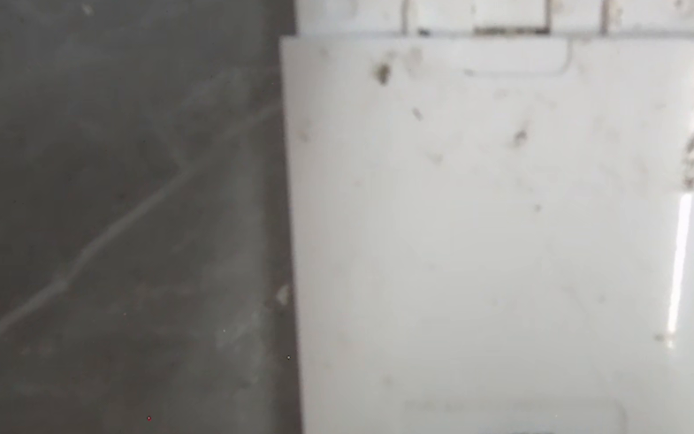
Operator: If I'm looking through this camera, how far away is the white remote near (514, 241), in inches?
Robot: 3 inches
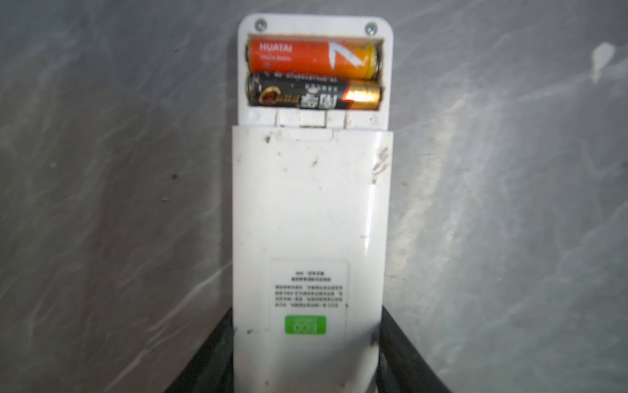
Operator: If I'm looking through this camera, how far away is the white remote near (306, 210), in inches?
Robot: 3 inches
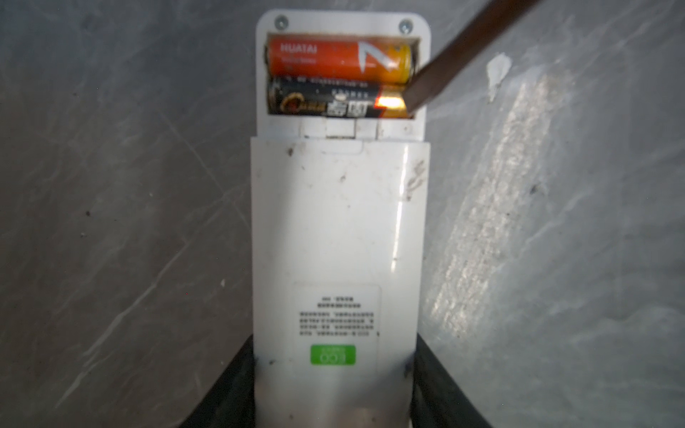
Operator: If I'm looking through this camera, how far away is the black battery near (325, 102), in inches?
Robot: 3 inches
